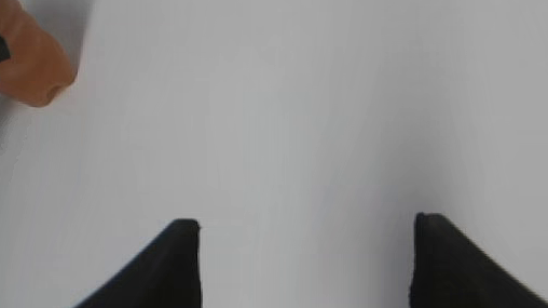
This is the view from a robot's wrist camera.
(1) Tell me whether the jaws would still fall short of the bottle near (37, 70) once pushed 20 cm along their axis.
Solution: Yes
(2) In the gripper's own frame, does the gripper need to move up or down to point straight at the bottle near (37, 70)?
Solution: Down
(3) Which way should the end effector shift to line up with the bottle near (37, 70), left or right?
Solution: Left
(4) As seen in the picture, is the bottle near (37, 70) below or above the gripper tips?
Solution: Above
